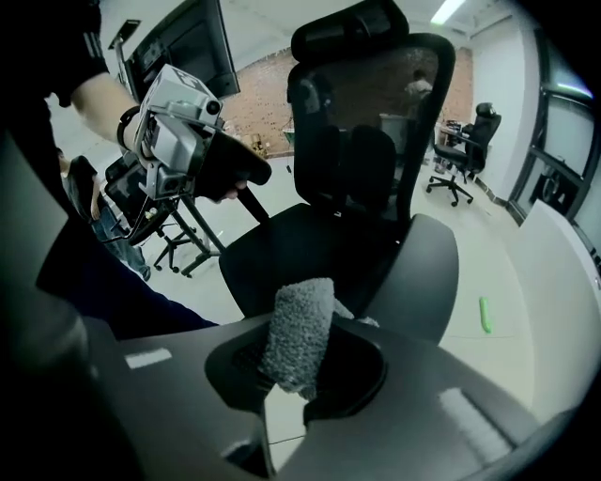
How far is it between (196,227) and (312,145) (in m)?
1.877

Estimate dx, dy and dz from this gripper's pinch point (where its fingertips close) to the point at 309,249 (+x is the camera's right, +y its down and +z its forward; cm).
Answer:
(3.0, -2.2, 36.1)

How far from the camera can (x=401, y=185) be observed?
0.300 metres

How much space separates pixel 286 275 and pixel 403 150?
1.487ft

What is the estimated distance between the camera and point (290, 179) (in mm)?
2196

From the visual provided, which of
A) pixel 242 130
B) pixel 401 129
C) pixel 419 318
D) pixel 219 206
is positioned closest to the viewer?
pixel 419 318

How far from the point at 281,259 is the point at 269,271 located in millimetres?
54

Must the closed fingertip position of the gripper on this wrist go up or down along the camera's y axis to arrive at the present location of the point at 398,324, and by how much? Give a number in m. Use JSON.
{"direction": "down", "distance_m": 0.022}

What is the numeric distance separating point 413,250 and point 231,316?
3.341 feet

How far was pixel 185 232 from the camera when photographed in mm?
882

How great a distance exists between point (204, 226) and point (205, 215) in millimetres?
1344

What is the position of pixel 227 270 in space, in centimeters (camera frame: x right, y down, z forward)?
(-25.8, 10.3, 45.1)

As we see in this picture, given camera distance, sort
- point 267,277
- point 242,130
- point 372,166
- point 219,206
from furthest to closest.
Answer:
point 242,130
point 219,206
point 267,277
point 372,166

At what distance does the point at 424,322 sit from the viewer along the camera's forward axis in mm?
96

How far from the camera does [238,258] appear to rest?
474 mm

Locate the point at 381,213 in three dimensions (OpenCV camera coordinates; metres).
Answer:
(0.238, -0.080, 0.391)

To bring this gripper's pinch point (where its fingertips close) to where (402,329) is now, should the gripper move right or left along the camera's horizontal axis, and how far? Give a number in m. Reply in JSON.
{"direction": "right", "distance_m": 0.095}

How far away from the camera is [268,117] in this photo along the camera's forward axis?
9.431 feet

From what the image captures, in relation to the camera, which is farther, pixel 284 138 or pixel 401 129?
pixel 284 138

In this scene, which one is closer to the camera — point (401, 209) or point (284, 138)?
point (401, 209)

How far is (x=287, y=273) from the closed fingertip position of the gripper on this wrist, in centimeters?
31.4

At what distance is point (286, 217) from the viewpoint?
1.979ft

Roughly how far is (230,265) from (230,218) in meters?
1.416

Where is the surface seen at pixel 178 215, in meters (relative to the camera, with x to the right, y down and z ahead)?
(-0.878, -0.175, 0.811)

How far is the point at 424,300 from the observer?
11.0cm

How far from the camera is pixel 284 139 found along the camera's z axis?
319.6cm
